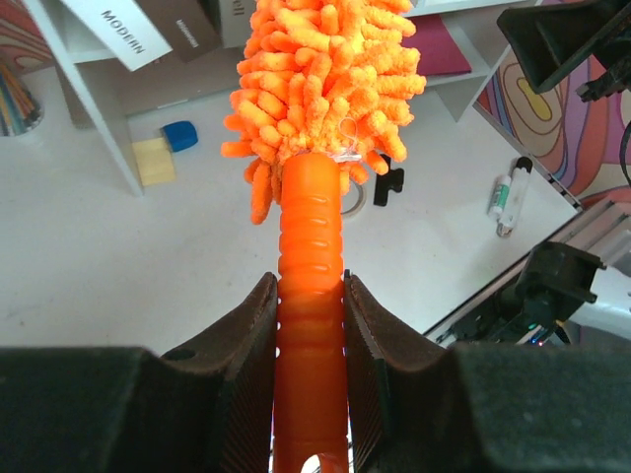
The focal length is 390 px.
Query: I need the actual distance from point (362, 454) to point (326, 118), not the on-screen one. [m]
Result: 0.113 meters
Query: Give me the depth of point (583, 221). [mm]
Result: 653 millimeters
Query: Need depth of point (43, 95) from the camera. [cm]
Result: 62.2 centimeters
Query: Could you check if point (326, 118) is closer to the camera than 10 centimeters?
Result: No
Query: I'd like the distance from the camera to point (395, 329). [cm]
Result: 9.1 centimeters
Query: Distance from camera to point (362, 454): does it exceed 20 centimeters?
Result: No
